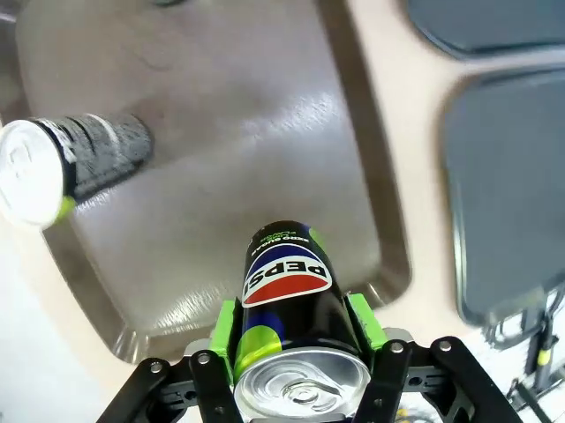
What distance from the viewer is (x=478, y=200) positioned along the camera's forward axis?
25.0 cm

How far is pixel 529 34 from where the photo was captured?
0.20 meters

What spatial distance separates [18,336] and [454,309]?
531 mm

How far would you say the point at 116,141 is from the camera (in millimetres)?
164

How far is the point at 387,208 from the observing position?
0.24 metres

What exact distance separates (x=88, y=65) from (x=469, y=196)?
33.7cm

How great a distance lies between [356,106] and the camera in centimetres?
21.4

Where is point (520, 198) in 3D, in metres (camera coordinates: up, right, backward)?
(0.016, 0.231, -0.251)

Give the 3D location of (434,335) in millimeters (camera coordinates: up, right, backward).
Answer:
(-128, 163, -299)

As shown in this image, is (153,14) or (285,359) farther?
(153,14)

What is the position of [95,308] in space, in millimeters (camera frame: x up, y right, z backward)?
(-88, -175, -257)

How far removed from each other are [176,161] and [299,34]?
0.13 meters

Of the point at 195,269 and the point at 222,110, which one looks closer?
the point at 222,110

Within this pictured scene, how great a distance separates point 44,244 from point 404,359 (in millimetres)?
318

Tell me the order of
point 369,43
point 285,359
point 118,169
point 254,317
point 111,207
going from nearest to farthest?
point 285,359, point 254,317, point 118,169, point 369,43, point 111,207

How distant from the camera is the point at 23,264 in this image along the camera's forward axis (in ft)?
0.85

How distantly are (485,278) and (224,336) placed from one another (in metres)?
0.28

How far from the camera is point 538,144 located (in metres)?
0.23

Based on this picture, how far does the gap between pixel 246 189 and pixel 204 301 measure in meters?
0.11

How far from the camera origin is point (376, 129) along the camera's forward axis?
0.21m

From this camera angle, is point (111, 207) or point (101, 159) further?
point (111, 207)

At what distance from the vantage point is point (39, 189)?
0.372ft

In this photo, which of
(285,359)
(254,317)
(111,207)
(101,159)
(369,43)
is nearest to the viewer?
(285,359)
